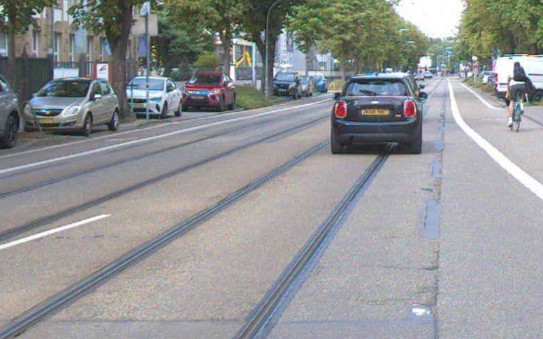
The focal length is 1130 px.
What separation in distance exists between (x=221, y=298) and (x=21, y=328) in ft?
4.37

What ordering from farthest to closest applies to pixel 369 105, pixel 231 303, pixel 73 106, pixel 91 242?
pixel 73 106 > pixel 369 105 > pixel 91 242 > pixel 231 303

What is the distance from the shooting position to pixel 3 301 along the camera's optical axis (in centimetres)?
788

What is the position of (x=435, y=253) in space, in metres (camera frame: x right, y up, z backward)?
(1.38, -0.68, -9.53)

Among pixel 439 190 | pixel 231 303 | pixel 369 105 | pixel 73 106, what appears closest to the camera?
pixel 231 303

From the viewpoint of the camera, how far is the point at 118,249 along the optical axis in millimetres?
10002

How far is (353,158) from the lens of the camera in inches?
776

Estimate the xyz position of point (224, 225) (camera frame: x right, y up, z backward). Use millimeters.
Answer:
(-455, -517, -11384)

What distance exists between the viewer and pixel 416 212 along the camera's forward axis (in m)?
12.1

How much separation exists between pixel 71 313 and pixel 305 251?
260 cm

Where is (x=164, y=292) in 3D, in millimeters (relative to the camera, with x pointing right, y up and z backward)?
(-725, -801, -8048)

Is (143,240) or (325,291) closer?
(325,291)

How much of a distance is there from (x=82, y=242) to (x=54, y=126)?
67.1ft

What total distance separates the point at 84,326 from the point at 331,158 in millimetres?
13005

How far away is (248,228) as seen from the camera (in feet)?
36.5

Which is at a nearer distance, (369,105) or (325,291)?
(325,291)

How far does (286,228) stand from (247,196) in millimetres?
3057

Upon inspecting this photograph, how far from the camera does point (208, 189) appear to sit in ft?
49.1

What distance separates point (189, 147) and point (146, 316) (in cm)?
1615

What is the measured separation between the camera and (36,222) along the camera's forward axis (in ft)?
39.5

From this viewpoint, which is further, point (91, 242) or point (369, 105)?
point (369, 105)

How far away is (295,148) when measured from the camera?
22527 mm

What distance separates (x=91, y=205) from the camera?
13.6m
